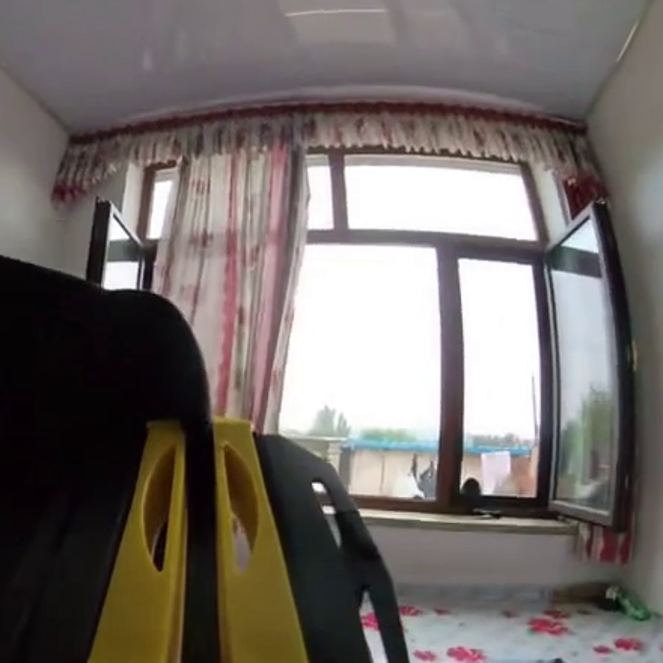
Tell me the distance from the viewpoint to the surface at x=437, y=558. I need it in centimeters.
229.9 cm
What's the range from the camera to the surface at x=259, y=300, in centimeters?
261.3 cm
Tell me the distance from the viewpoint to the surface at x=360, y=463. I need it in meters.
2.619 m
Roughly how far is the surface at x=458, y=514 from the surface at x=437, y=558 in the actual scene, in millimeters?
327 mm
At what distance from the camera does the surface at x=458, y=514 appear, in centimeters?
251.9 cm
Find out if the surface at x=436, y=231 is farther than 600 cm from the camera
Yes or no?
No
